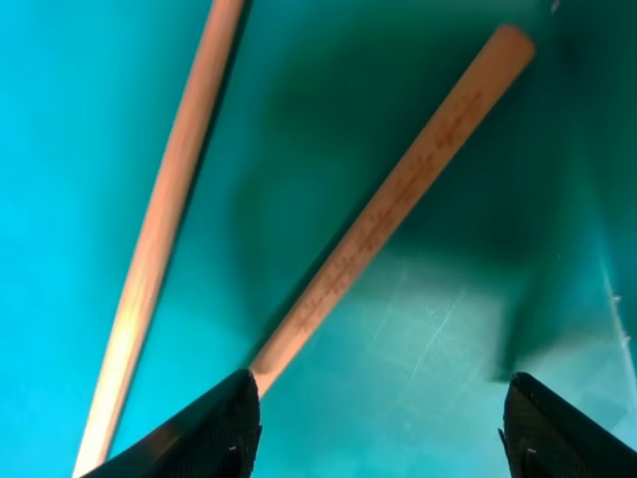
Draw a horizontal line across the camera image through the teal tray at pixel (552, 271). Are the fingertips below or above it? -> below
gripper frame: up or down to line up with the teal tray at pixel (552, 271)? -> up
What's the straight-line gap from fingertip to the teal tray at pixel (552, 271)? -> roughly 4.6 cm
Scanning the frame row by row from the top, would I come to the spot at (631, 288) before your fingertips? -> yes
